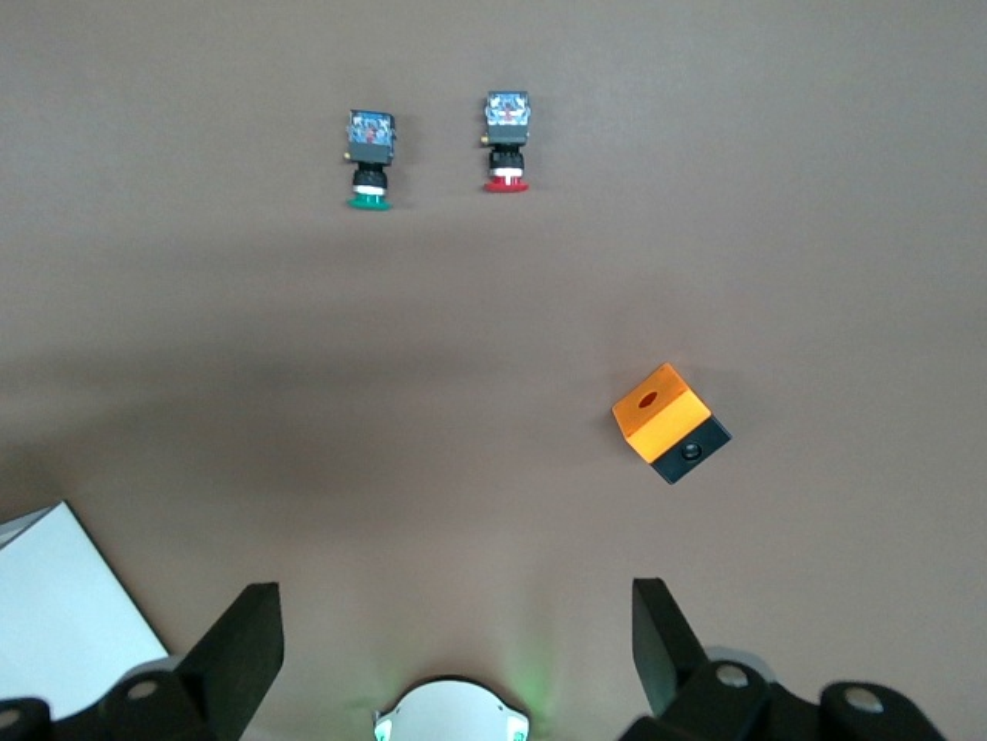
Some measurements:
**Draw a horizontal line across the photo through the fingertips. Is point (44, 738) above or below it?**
Below.

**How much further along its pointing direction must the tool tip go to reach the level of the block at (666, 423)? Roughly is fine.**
Approx. 0.36 m.

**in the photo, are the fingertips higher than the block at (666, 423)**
No.

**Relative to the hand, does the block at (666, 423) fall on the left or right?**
Right.

